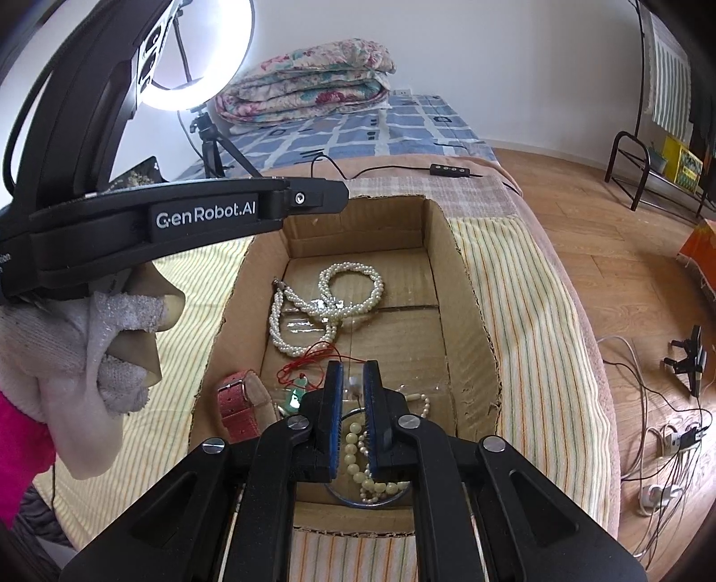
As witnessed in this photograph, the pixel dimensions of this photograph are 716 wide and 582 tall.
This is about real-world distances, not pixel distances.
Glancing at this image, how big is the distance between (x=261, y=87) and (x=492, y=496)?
1.254 metres

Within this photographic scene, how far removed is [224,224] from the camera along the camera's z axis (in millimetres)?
68

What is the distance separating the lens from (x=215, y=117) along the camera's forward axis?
3.014ft

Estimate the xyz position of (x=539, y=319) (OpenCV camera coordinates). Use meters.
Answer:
(0.169, 0.020, 0.207)

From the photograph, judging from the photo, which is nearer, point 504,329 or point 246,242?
point 504,329

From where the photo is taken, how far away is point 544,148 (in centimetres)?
121.4

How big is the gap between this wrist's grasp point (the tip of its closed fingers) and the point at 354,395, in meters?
0.078

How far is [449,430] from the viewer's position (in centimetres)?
16.4

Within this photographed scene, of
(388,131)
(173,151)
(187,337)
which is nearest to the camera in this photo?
(187,337)

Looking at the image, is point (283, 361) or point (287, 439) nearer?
point (287, 439)

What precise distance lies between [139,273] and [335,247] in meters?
0.223

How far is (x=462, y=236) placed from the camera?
0.295 meters

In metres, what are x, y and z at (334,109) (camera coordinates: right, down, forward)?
(-0.072, -0.748, 0.914)

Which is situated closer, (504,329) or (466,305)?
(466,305)

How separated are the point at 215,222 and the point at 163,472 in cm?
23.9

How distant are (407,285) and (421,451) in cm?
19.9

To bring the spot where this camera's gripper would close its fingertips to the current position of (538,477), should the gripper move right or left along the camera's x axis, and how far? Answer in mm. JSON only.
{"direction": "right", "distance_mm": 46}

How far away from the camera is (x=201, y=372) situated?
8.99 inches

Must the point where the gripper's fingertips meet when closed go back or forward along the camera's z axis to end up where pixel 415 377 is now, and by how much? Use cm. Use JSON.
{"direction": "forward", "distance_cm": 6.9}

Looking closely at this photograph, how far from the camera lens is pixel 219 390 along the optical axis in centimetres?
15.1

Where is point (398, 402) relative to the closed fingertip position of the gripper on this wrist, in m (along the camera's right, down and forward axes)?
(0.015, 0.000, -0.039)

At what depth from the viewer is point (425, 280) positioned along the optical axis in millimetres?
253

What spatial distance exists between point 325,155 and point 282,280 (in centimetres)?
43.6

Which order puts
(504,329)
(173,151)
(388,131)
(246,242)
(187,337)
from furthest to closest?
(173,151) → (388,131) → (246,242) → (187,337) → (504,329)

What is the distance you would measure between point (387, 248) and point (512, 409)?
0.651 ft

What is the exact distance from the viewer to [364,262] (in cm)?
28.3

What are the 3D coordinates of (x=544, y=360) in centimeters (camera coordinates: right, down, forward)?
(16.1, 5.2, 18.6)
